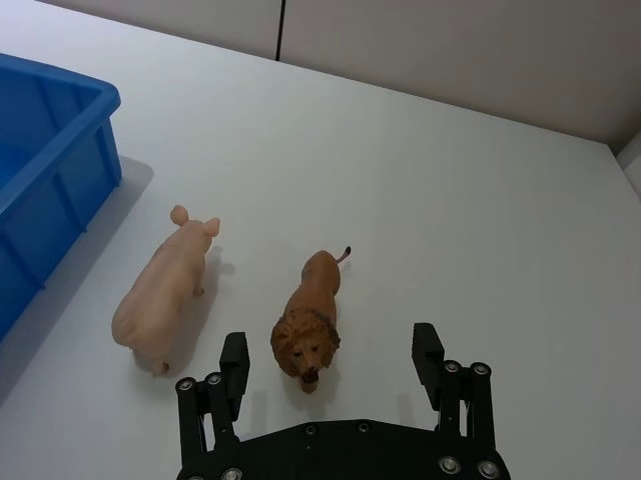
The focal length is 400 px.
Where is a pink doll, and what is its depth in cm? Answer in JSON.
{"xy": [166, 286], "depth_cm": 19.9}
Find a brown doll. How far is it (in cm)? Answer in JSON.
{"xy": [315, 298], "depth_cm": 20.2}
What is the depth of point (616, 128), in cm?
45.7
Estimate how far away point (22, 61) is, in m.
0.25
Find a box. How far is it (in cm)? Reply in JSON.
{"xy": [61, 101], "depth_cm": 25.9}
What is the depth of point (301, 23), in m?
0.43
